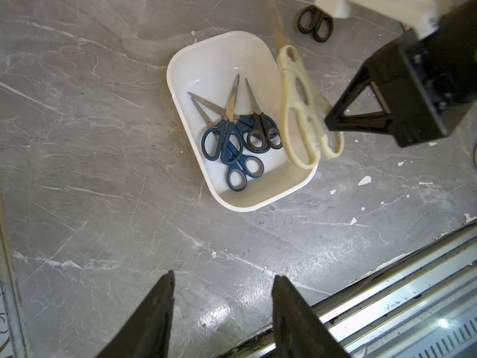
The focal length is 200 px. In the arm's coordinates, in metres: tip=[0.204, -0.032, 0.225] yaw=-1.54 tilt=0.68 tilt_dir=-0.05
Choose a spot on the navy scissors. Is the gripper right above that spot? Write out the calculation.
Navy scissors: at (224, 129)
Going straight down, the gripper lands at: (212, 240)
Gap right in the image ≈ 0.018 m
Gap up in the image ≈ 0.165 m
Image right, in the arm's axes = (cos(yaw), sin(yaw)) = (cos(-1.54), sin(-1.54)) = (0.031, -1.000)
Image up, in the arm's axes = (-sin(yaw), cos(yaw)) = (1.000, 0.031)
Move = gap right × image right + gap up × image up = 0.018 × (0.031, -1.000) + 0.165 × (1.000, 0.031) = (0.166, -0.013) m
Target = tip + move = (0.204, -0.032) + (0.166, -0.013) = (0.370, -0.045) m
Distance to move = √(0.166² + (-0.013)²) = 0.167 m
Lined up (within 0.02 m)? 0.167 ≥ 0.02, so no
